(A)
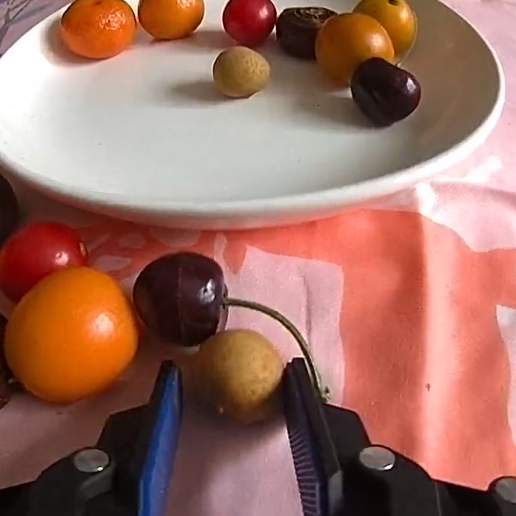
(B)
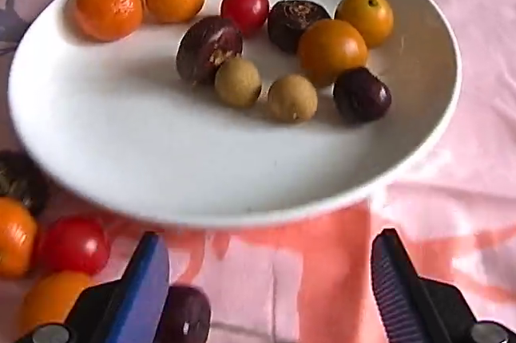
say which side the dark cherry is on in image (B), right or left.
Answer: right
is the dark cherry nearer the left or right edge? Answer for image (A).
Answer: left
